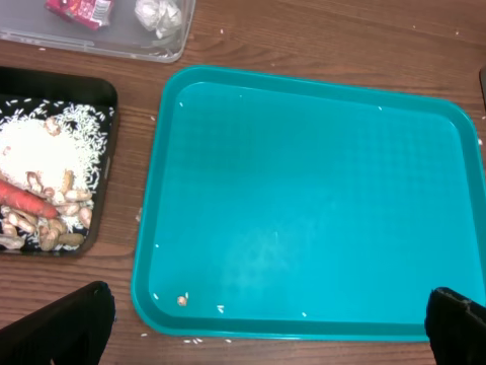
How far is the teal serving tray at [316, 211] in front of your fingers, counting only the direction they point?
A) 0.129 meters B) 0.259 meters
B

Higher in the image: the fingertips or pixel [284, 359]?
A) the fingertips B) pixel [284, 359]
A

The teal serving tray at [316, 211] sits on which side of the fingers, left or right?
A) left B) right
B

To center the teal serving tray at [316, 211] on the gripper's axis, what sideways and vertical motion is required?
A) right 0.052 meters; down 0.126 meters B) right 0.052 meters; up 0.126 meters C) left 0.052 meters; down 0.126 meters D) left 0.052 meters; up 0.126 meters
A

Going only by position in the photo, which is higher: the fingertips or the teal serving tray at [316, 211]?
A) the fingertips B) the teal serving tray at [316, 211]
B

